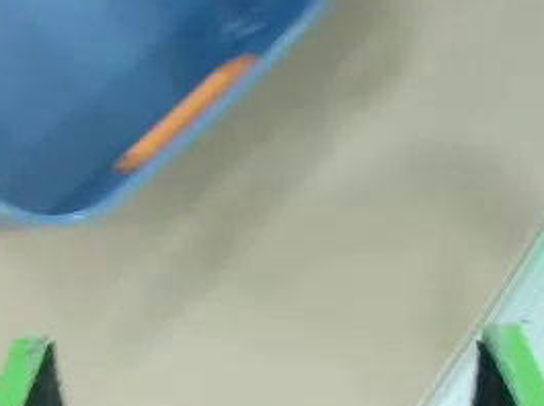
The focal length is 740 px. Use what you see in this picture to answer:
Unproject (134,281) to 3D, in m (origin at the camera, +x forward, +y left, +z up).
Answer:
(0.400, 0.075, -0.043)

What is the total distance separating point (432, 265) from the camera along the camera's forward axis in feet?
1.712

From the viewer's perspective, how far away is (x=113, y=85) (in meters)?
0.386

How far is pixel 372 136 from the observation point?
516 mm

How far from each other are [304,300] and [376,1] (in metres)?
0.235

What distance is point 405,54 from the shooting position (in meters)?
0.549

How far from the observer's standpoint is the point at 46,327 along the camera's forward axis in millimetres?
363

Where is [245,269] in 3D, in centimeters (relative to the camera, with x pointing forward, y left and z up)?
(44.1, 1.6, -4.0)

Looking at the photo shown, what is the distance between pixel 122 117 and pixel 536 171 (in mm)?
371

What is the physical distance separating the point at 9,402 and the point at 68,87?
0.283m

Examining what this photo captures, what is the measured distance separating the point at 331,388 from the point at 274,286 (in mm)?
75

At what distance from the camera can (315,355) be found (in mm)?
454

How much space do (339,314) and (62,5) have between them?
25.3cm

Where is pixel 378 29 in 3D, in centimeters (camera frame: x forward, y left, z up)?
(53.9, -8.0, 12.8)

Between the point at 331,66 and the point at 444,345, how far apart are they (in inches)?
8.31

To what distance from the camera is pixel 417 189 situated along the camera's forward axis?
0.529 metres

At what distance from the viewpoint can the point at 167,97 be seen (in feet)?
1.300

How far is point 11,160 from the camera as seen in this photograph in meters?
0.356
